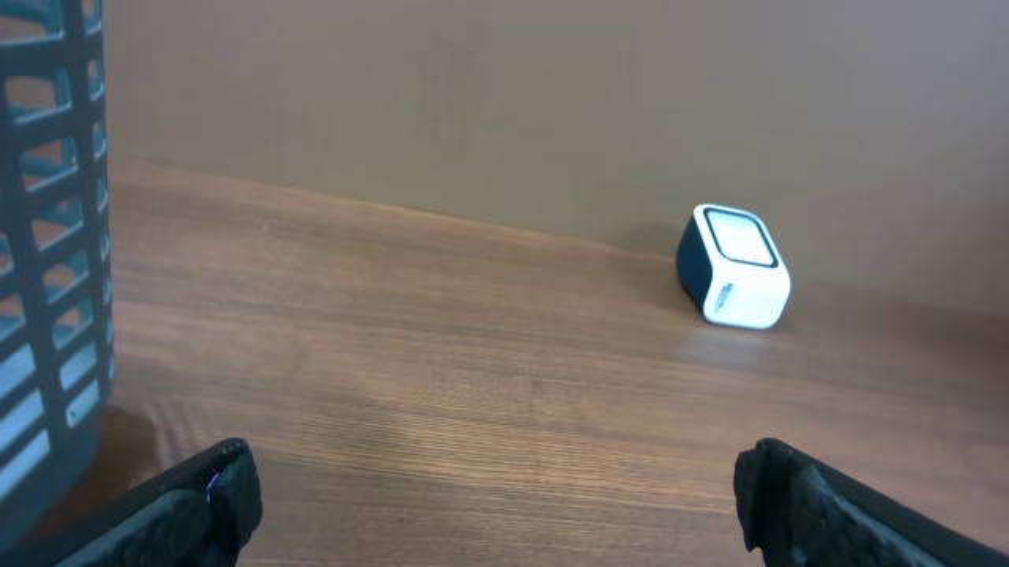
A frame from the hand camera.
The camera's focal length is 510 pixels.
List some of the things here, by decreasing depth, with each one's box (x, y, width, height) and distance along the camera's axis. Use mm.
white and black cube: [676, 205, 115, 124], 509 mm
gray plastic basket: [0, 0, 115, 551], 211 mm

